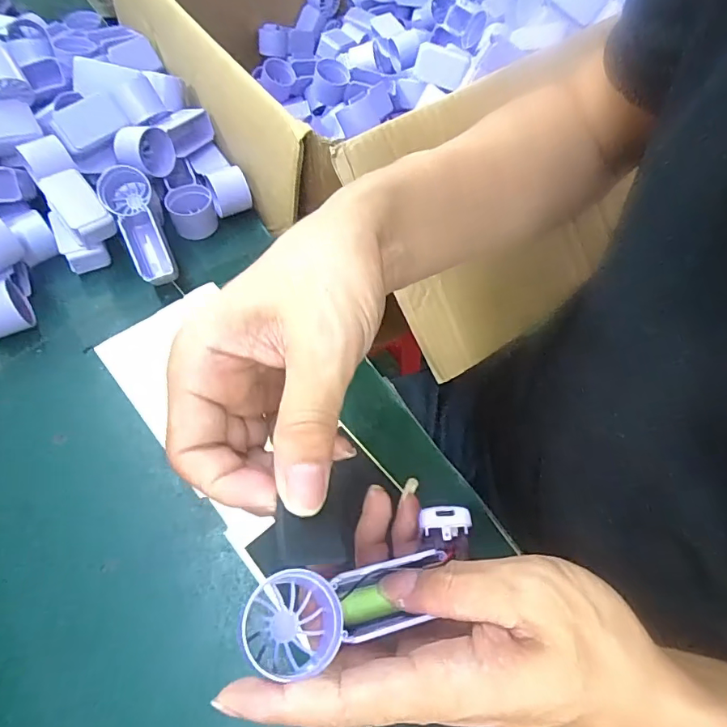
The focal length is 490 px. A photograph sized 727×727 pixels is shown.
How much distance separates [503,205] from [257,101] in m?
0.225

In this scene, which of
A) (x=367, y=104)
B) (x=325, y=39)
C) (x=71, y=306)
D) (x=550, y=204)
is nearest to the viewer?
(x=550, y=204)

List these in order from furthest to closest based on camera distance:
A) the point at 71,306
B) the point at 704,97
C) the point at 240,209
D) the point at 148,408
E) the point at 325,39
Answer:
the point at 325,39 > the point at 240,209 > the point at 71,306 > the point at 148,408 > the point at 704,97

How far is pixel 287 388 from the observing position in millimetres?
182

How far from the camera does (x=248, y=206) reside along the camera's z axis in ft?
1.508

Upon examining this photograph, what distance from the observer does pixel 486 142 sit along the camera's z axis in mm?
283

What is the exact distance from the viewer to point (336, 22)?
795mm

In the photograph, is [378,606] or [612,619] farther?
[378,606]

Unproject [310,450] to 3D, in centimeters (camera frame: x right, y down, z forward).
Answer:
(-1.9, 3.2, 17.8)

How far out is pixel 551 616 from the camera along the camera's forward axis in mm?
186

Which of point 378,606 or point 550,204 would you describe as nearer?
point 378,606

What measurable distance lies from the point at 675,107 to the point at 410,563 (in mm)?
235

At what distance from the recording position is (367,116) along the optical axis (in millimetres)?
523

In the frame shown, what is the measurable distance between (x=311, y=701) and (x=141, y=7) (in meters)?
0.628

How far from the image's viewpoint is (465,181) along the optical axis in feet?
0.887

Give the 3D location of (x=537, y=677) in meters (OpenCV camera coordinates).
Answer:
(0.064, 0.114, 0.178)

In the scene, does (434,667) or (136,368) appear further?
(136,368)

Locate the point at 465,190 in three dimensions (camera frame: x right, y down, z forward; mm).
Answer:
(56, -95, 269)

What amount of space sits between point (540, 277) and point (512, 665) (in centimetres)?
30.8

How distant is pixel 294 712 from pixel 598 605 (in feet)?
0.401

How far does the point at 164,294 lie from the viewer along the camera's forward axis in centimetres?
41.3

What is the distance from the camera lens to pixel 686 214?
0.225m

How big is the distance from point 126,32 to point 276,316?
515 mm
